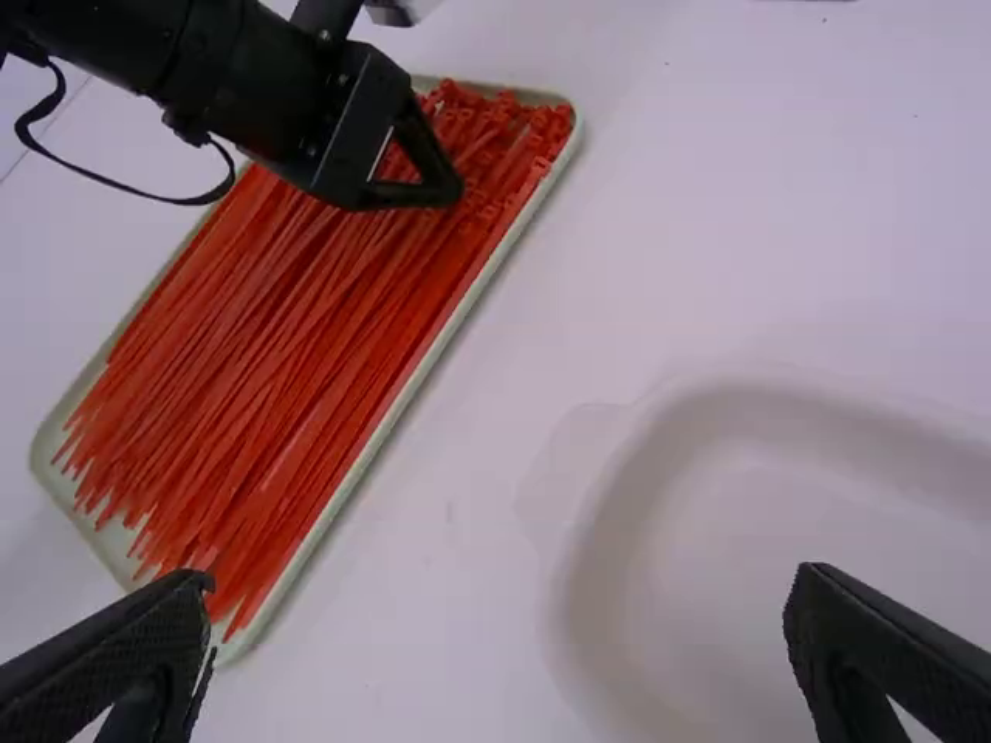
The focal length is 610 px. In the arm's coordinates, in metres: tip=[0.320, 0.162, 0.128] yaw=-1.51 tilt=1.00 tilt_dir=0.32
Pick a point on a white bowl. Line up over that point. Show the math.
White bowl: at (774, 511)
Spot straight below the gripper: (665, 662)
Error right in the image ≈ 0.048 m
Error up in the image ≈ 0.051 m
Image right, in the arm's axes = (cos(yaw), sin(yaw)) = (cos(-1.51), sin(-1.51)) = (0.061, -0.998)
Image up, in the arm's axes = (-sin(yaw), cos(yaw)) = (0.998, 0.061)
Move = error right × image right + error up × image up = 0.048 × (0.061, -0.998) + 0.051 × (0.998, 0.061) = (0.054, -0.045) m
New position = tip + move = (0.320, 0.162) + (0.054, -0.045) = (0.374, 0.117) m
Length of the move = √(0.054² + (-0.045)²) = 0.070 m
Lined up before the move (within 0.02 m)? 0.070 ≥ 0.02, so no
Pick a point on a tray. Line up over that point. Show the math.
Tray: at (318, 531)
Spot straight below the gripper: (665, 662)
Error right in the image ≈ -0.159 m
Error up in the image ≈ 0.063 m
Image right, in the arm's axes = (cos(yaw), sin(yaw)) = (cos(-1.51), sin(-1.51)) = (0.061, -0.998)
Image up, in the arm's axes = (-sin(yaw), cos(yaw)) = (0.998, 0.061)
Move = error right × image right + error up × image up = -0.159 × (0.061, -0.998) + 0.063 × (0.998, 0.061) = (0.053, 0.163) m
New position = tip + move = (0.320, 0.162) + (0.053, 0.163) = (0.373, 0.325) m
Length of the move = √(0.053² + 0.163²) = 0.171 m
Lined up before the move (within 0.02 m)? 0.171 ≥ 0.02, so no
